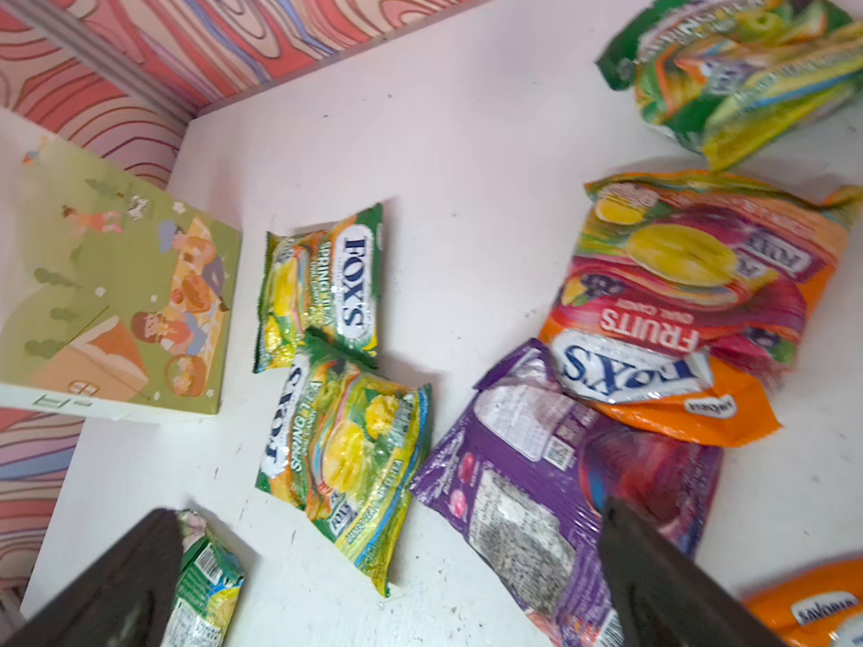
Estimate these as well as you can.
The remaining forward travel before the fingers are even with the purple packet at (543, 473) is 10.0 cm.
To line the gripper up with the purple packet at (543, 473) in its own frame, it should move 8.5 cm to the right and 10.0 cm down.
